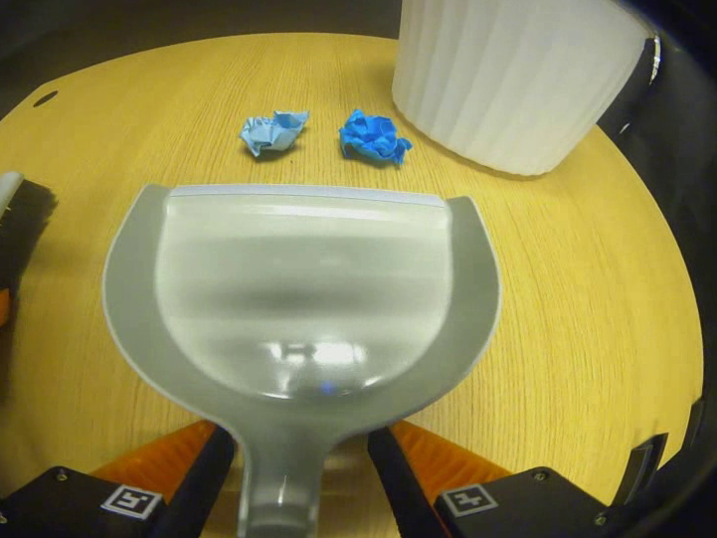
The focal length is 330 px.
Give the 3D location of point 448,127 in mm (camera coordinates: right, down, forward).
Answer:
(76, -125, 222)

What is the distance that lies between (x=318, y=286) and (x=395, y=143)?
131 millimetres

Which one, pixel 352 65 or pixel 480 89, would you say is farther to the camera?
pixel 352 65

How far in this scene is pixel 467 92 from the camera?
183mm

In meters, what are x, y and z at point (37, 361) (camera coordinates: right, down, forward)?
(-0.199, 0.065, 0.114)

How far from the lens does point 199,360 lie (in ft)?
0.46

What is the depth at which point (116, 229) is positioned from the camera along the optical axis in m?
0.17

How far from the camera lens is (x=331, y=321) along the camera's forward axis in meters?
0.16

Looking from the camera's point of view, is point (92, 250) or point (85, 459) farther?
point (92, 250)

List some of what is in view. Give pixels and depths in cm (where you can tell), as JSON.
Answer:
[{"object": "garbage bin", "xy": [506, 49]}, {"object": "dustpan", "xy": [297, 286], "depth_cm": 16.6}, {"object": "bright blue wad", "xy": [374, 137], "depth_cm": 21.2}, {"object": "pale blue wad", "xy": [272, 131], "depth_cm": 19.5}]

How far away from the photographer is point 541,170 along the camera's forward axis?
241mm

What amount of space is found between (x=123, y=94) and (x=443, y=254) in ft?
1.26

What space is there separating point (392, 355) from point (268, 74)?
1.082 feet

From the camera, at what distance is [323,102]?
0.839ft

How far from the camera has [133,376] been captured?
0.424 ft

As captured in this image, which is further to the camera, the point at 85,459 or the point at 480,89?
the point at 480,89

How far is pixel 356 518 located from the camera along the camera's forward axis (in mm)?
116

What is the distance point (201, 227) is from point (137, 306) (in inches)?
2.60
